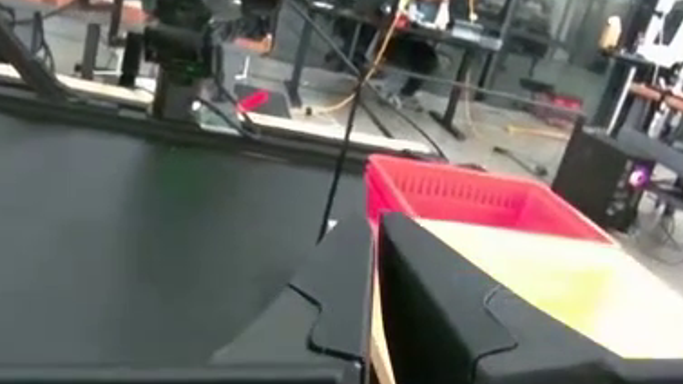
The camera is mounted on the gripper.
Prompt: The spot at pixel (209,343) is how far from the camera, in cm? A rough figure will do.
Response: about 42 cm

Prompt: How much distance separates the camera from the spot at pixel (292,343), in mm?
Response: about 63 mm

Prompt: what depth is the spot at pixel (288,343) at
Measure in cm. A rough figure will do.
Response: about 6 cm

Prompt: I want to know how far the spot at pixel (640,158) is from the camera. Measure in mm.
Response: about 3161 mm

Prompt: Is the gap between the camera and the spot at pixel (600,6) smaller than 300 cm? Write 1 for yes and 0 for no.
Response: 0

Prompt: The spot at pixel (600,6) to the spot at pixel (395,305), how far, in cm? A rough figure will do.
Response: about 471 cm

